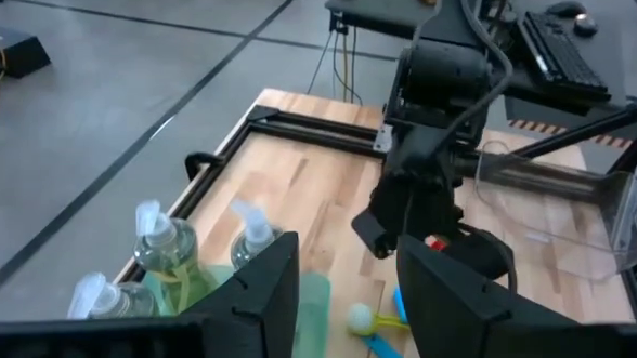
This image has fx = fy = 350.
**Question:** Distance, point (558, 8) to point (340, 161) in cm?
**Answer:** About 93.7 cm.

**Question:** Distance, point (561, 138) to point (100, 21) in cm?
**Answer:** About 358.5 cm.

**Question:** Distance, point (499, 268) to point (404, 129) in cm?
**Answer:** About 15.8 cm.

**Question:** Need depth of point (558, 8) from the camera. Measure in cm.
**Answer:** That's 110.0 cm.

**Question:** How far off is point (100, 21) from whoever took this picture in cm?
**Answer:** Maybe 303.8 cm.

